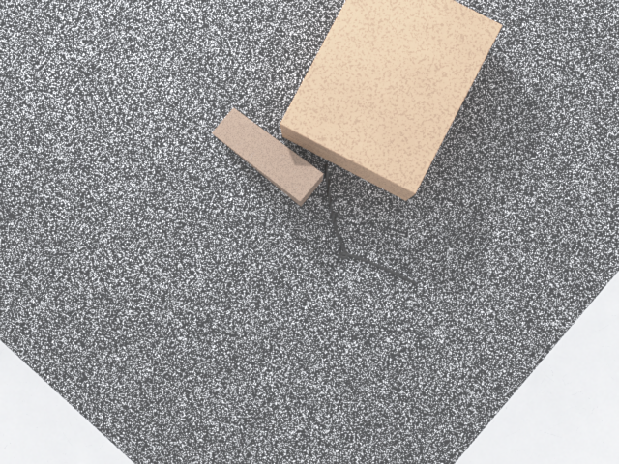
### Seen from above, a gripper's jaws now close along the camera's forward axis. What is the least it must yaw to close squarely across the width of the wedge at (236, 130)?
40°

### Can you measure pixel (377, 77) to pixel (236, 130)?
8.1 inches

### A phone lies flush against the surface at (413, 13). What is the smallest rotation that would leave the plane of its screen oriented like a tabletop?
0°

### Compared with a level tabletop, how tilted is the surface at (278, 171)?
20°

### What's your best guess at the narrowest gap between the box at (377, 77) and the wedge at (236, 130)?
0.5 inches

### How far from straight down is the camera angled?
4°

